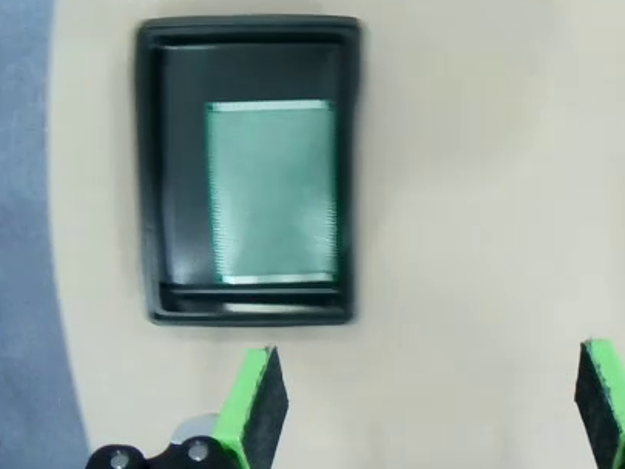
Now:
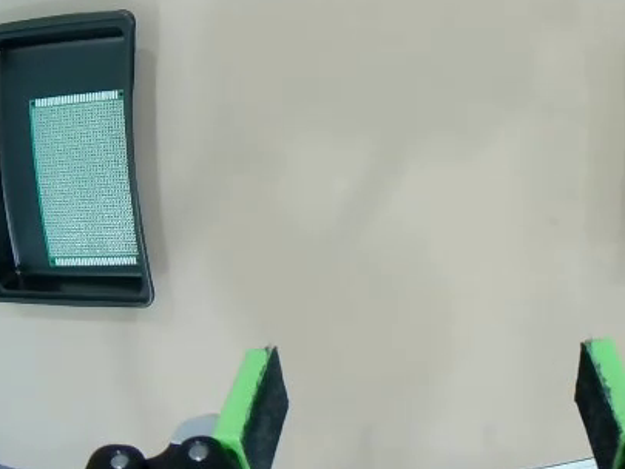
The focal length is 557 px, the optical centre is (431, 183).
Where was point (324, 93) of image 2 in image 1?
[530, 113]
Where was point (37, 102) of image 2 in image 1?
[217, 106]
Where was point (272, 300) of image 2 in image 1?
[463, 314]
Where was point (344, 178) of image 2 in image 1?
[542, 195]
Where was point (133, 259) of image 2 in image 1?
[326, 276]
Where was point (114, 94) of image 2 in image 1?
[320, 104]
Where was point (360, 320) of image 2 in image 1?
[541, 330]
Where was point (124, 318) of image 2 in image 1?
[305, 337]
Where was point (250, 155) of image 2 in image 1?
[457, 171]
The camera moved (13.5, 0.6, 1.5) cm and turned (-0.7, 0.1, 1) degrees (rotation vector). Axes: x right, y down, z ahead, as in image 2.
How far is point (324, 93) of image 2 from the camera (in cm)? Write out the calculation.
Same point in image 1: (530, 113)
Lens distortion: small
Without the rotation = (530, 113) rotated by (0.7, -0.1, -1) degrees = (528, 104)
Parallax in x = 528 − 324 = 204 px
Pixels from centre = 528 − 431 = 97 px
Depth = (focal length × move right − pixels from centre × move ahead) ÷ parallax = (557 × 13.5 − 97 × 1.5) ÷ 204 = (7519.5 − 145.5) ÷ 204 = 7374 ÷ 204 = 36.1 cm
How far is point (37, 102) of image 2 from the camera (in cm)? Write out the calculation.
Same point in image 1: (217, 106)
Lens distortion: too large to triangulate
Estimated depth ≈ 31.1 cm
